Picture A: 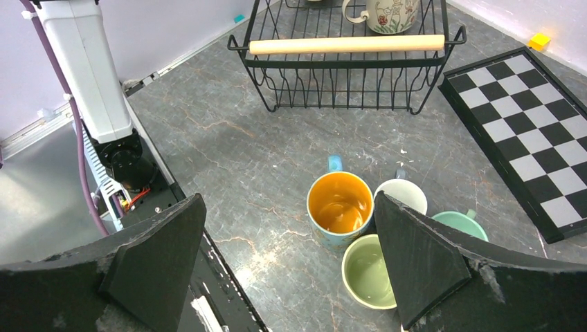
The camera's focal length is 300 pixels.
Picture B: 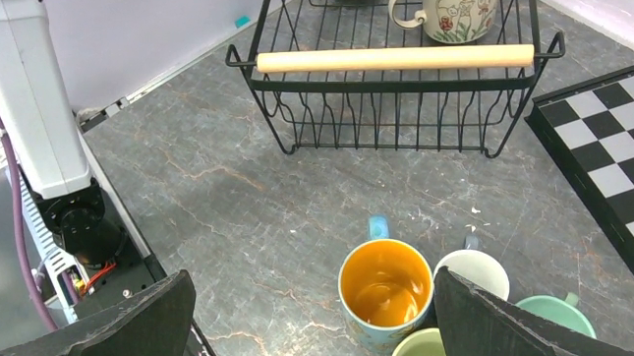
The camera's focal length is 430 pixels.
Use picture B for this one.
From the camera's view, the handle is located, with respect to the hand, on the right.
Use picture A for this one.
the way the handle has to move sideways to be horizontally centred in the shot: left.
